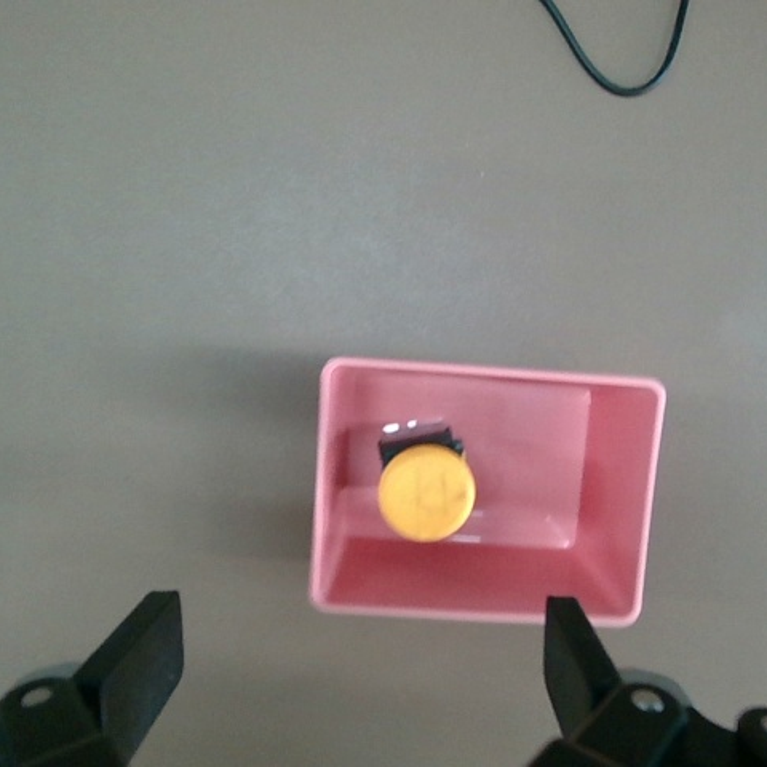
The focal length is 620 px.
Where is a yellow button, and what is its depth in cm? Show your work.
Pixel: (425, 497)
Edge pixels: (379, 482), (475, 482)
Size in pixels = 475 − 379 = 96 px
True size ≈ 3.8 cm
Distance from the camera = focal length × true size / size in pixels = 620 × 3.8 / 96 = 24.5 cm
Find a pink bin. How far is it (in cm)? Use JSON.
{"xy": [617, 481], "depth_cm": 29.0}
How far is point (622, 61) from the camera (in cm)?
31.1
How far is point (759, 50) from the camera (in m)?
0.31
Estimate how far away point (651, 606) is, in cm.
34.1
